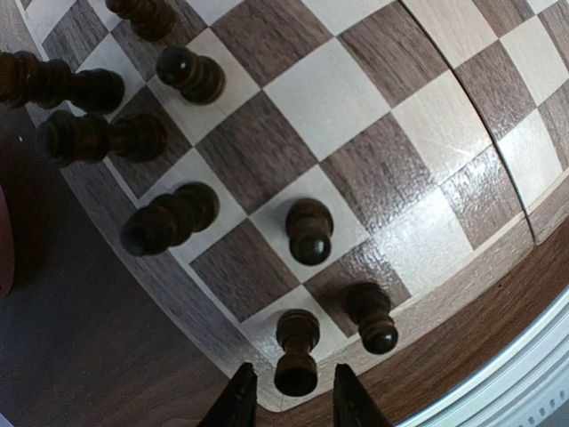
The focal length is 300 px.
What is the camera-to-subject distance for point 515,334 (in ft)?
0.451

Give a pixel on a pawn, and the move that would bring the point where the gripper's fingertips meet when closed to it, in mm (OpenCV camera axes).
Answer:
(296, 351), offset (0, -11, -1)

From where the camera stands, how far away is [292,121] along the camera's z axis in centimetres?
9.2

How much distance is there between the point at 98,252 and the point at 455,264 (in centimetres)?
16.7

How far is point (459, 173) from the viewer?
0.306 ft

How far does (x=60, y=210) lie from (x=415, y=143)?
172 millimetres

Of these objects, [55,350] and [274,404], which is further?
[55,350]

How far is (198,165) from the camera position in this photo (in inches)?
3.82

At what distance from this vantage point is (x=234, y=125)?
0.093 meters

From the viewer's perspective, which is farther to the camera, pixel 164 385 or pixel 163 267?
pixel 164 385

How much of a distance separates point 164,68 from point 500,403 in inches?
10.21

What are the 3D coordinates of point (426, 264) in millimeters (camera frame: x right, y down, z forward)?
(49, 16, 102)

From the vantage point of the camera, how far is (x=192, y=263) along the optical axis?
0.347ft

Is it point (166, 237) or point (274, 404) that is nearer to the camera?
point (166, 237)

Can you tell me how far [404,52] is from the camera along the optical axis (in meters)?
0.084

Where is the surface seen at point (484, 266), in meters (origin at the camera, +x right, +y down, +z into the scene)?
(0.076, 0.017, 0.101)

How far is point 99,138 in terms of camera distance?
0.063 m

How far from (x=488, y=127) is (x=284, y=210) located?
0.080 meters
